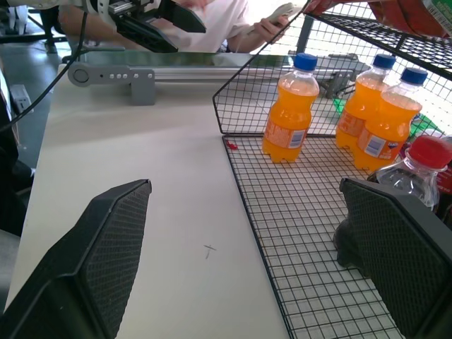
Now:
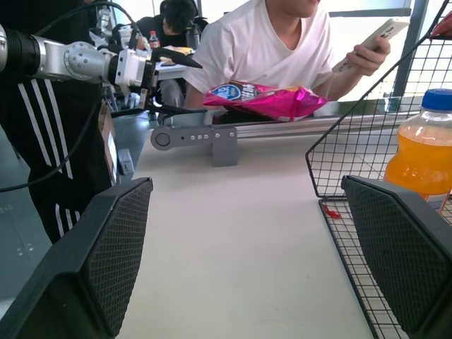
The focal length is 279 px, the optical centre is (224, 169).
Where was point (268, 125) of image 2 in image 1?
[183, 69]
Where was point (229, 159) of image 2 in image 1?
[147, 99]
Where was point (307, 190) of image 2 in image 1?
[214, 128]
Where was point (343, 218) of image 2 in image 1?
[239, 149]
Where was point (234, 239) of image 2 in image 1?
[153, 165]
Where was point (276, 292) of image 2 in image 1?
[186, 199]
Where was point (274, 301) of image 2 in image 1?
[184, 206]
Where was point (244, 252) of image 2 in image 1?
[161, 174]
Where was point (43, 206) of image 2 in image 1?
out of view
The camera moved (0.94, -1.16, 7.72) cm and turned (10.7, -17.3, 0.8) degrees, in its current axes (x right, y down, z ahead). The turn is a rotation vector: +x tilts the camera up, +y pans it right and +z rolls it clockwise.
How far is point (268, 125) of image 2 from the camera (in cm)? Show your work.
In image 1: (183, 69)
Lens distortion: small
Without the rotation = (183, 69) rotated by (-10.7, 17.3, -0.8) degrees = (267, 125)
Shift in x = 267 − 268 = -1 px, too small to triangulate
Depth by eye ≈ 46.7 cm
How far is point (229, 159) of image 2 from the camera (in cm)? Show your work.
In image 1: (147, 99)
Lens distortion: small
Without the rotation = (147, 99) rotated by (-10.7, 17.3, -0.8) degrees = (234, 155)
Shift in x = 234 − 229 = 5 px, too small to triangulate
Depth by eye ≈ 48.0 cm
